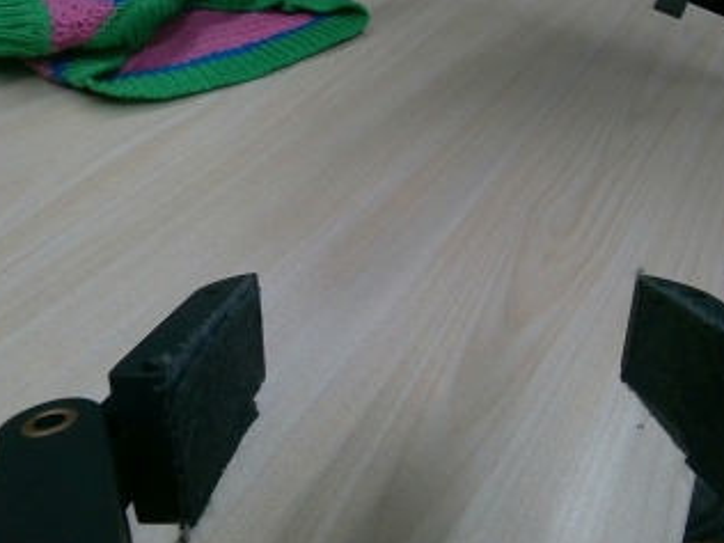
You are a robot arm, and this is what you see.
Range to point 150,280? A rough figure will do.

7 in or so.

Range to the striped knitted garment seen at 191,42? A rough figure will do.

10 in or so.

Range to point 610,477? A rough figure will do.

6 in or so.

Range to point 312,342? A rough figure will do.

6 in or so.

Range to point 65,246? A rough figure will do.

7 in or so.

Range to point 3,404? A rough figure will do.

5 in or so.

